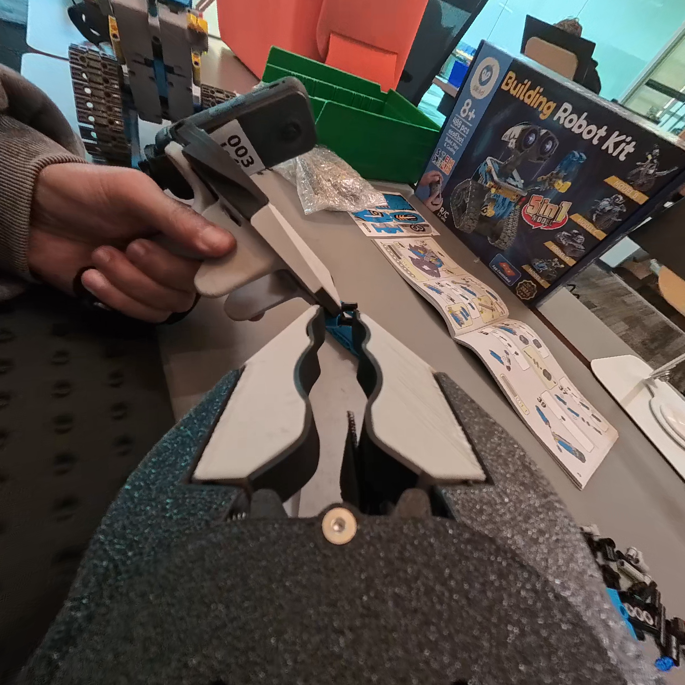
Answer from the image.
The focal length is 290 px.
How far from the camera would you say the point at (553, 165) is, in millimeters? about 376 mm
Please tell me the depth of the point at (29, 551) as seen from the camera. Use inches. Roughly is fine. about 5 in
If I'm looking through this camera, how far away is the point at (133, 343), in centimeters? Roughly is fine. about 19 cm
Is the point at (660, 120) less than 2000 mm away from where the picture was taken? no
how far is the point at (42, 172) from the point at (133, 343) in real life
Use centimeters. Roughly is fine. about 10 cm
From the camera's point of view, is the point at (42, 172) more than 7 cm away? yes
